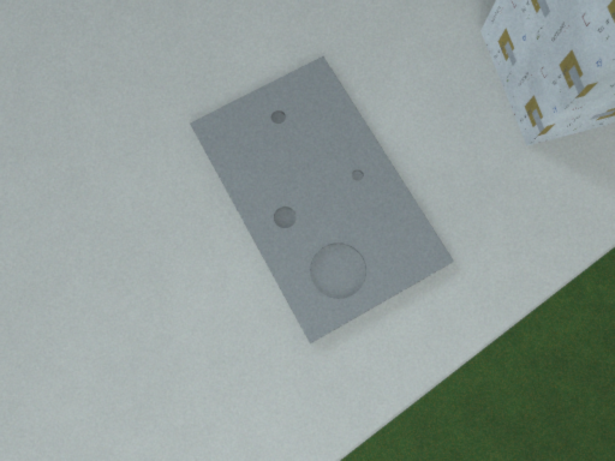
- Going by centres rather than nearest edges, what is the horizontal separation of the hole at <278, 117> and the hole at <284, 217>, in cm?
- about 8 cm
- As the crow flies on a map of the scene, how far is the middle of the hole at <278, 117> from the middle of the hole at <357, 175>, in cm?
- about 8 cm
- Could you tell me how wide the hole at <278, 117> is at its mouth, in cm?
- about 1 cm
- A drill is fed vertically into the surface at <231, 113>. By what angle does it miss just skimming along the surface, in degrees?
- about 90 deg
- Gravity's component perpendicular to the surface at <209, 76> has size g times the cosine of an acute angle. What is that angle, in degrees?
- about 0 deg
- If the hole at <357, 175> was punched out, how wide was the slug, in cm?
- about 1 cm
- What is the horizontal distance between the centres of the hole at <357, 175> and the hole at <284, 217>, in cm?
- about 7 cm
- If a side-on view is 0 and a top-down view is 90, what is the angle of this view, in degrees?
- about 76 deg
